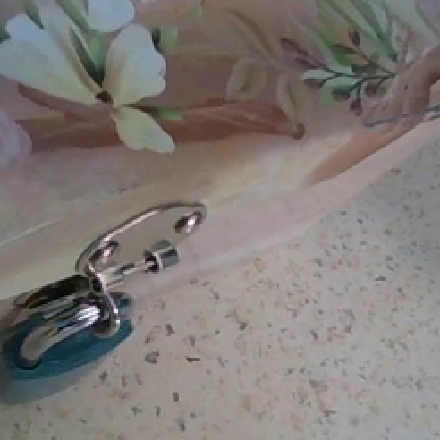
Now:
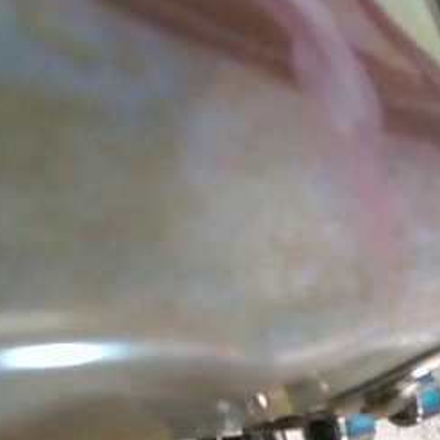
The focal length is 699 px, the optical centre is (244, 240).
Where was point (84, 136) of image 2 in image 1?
out of view
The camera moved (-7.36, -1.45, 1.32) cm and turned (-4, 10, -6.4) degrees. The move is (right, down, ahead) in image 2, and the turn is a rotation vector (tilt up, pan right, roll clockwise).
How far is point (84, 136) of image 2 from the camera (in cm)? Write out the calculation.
Match in image 1: out of view, so can't triangulate
Estimated depth: about 4.7 cm
